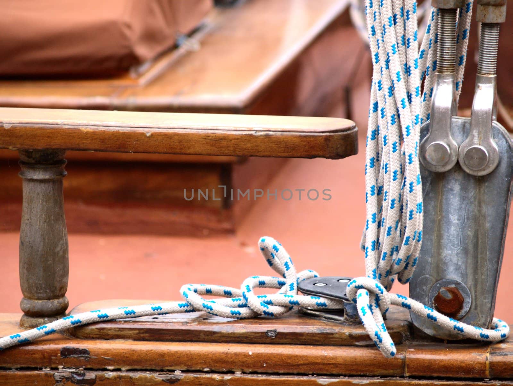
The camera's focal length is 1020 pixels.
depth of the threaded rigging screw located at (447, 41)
~802 mm
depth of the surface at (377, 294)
~806 mm
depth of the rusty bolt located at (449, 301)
~816 mm
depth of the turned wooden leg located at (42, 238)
~851 mm
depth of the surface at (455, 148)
~795 mm
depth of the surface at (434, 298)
~823 mm
